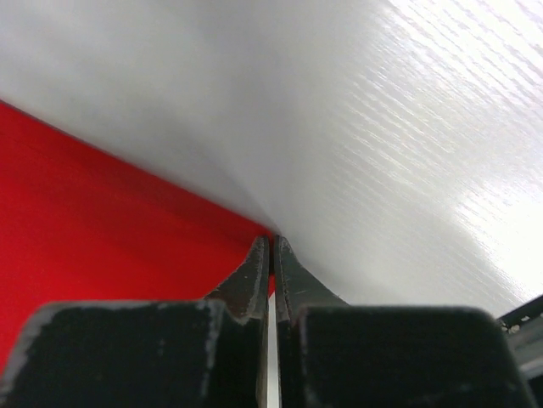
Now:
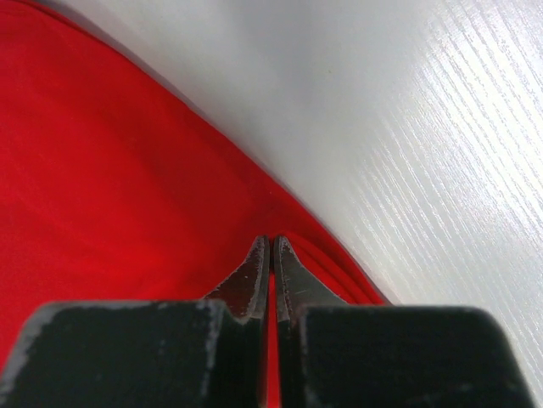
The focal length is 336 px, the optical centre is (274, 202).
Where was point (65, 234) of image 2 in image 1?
out of view
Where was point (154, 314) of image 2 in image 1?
on the gripper
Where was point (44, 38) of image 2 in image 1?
out of view
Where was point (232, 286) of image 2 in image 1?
on the gripper
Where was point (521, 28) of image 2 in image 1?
out of view
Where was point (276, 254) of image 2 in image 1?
on the gripper
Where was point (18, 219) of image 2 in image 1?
out of view
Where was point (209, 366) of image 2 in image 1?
on the gripper
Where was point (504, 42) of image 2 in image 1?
out of view
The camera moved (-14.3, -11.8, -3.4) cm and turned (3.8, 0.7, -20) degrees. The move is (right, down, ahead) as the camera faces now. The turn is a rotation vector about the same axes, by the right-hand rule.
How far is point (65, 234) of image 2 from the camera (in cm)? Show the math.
Match in image 1: out of view, so can't triangulate
Depth by eye ≈ 22.0 cm
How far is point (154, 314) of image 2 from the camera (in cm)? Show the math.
Match in image 1: it moves with the camera, so can't triangulate
Depth by eye ≈ 3.5 cm
